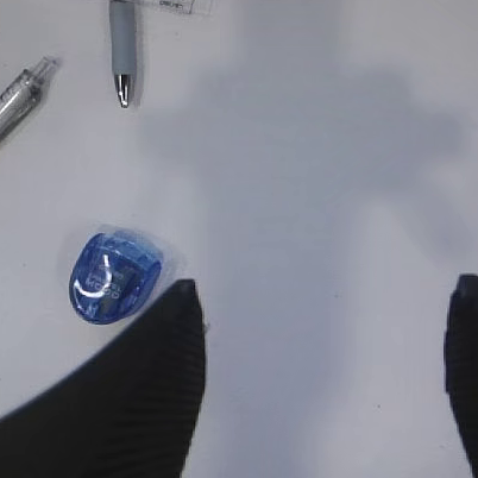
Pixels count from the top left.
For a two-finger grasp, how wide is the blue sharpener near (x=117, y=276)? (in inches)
approximately 1.5 inches
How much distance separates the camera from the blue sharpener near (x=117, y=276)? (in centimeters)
approximately 28.3 centimeters
